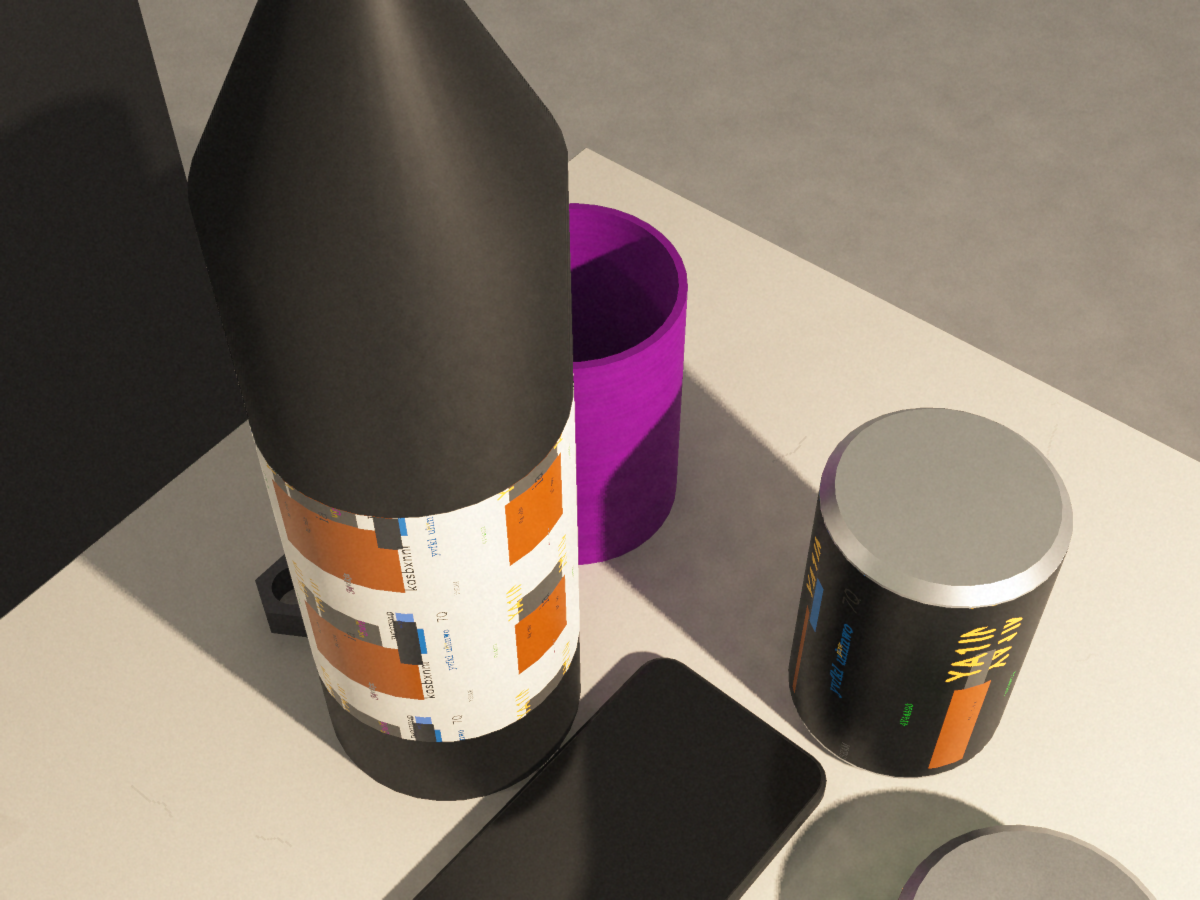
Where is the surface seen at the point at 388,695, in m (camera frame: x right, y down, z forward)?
(-0.063, 0.073, 0.458)

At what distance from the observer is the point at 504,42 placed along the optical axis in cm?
210.1

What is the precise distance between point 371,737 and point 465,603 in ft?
0.291

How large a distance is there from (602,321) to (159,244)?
0.568 m

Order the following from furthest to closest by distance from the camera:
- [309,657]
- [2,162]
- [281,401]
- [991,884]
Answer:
[2,162] > [309,657] > [991,884] > [281,401]

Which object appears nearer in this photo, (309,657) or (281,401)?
(281,401)

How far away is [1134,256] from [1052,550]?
1.502m

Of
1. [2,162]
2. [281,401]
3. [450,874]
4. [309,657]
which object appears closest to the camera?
[281,401]

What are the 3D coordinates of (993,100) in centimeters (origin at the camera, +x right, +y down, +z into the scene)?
(51.8, -46.0, 201.7)

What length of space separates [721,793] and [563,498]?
13.3 centimetres

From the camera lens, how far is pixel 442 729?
470 millimetres

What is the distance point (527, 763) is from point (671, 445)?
0.124m

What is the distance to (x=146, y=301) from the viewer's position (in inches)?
41.88

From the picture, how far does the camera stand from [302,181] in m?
0.320

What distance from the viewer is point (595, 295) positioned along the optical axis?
565 mm

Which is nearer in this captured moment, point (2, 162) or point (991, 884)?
point (991, 884)

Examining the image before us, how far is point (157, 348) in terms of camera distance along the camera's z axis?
1.097 m

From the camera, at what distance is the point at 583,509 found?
542 mm

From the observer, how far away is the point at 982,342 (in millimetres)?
1737

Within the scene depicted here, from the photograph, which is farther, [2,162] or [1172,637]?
[2,162]

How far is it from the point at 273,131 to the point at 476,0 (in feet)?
6.345

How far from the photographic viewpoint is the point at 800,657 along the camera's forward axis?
504 mm

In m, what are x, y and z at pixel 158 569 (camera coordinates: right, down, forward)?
(-0.163, 0.044, 0.567)
